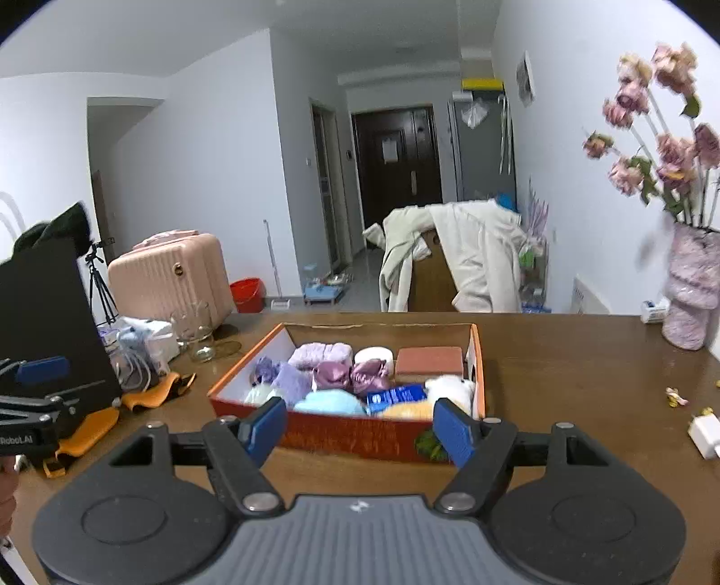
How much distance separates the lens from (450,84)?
3.619 meters

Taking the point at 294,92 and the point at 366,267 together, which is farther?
the point at 366,267

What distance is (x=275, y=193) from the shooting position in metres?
2.745

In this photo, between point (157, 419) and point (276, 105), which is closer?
point (157, 419)

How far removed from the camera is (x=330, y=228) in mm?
3909

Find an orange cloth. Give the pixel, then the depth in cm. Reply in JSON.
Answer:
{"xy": [153, 394], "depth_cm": 51.6}

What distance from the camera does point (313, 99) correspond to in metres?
3.081

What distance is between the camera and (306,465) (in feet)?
1.197

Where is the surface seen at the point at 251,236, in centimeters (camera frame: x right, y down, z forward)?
(-104.5, -84.1, 296.5)

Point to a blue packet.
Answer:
[396, 396]

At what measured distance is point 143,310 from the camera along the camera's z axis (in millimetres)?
690

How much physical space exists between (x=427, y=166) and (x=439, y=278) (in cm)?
379.6

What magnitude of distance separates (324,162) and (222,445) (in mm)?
4059

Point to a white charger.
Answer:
(704, 432)

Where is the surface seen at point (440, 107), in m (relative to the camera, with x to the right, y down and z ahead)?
(1.095, -3.024, 3.839)

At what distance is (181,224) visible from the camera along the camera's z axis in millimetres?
3082

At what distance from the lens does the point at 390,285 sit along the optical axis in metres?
1.233

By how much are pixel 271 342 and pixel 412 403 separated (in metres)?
0.273

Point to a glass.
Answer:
(198, 331)

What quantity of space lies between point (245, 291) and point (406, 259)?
2253mm

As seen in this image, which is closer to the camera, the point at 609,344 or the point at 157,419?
the point at 157,419

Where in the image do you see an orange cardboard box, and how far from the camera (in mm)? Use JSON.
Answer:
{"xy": [360, 434], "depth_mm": 346}

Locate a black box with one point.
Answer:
(41,315)
